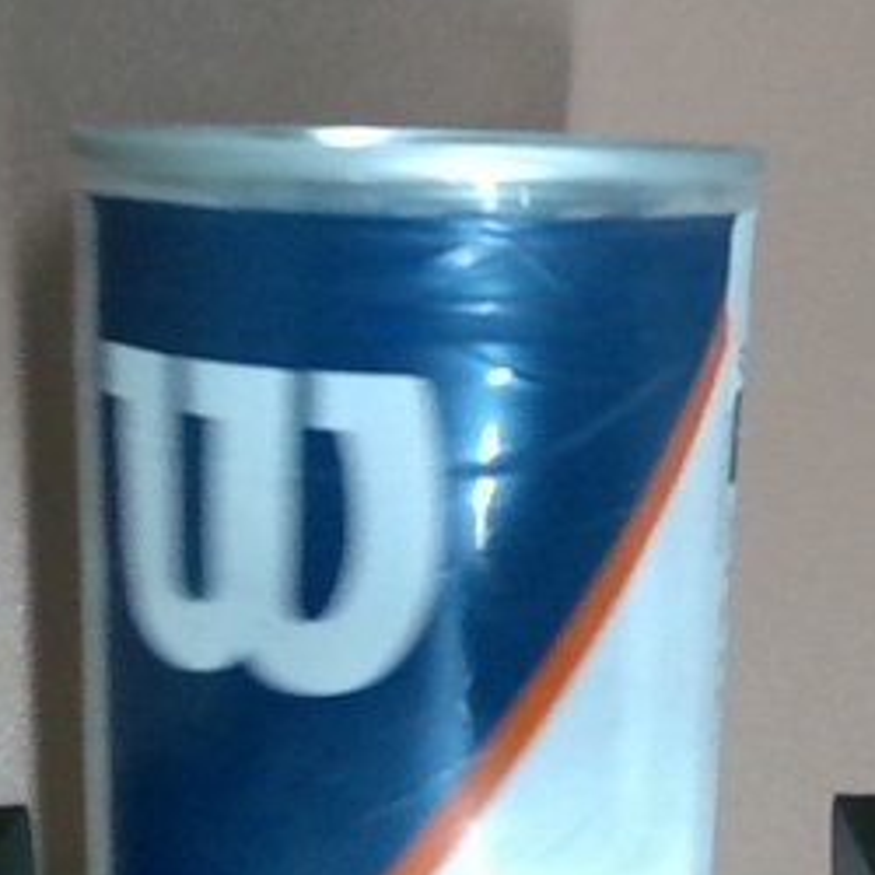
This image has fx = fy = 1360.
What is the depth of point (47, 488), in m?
0.174
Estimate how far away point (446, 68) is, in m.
0.184
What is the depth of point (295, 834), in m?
0.117
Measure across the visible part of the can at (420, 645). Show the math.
Real span ≈ 6.1 cm
Edges: (89, 645), (722, 645)
Span in pixels = 722 - 89 = 633 px
